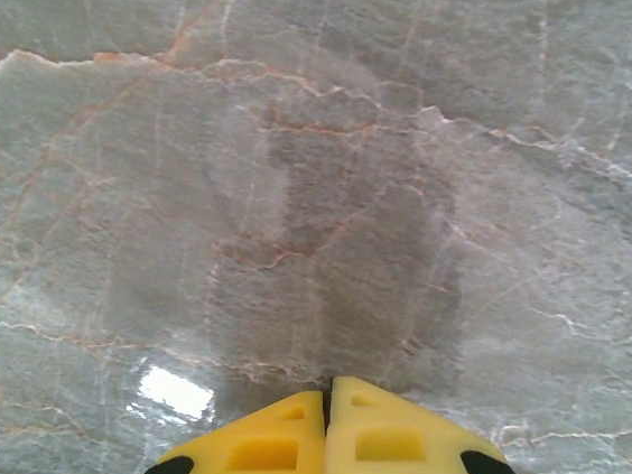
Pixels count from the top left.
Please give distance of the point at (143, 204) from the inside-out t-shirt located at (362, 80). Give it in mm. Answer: Not found.
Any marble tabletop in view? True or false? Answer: True.
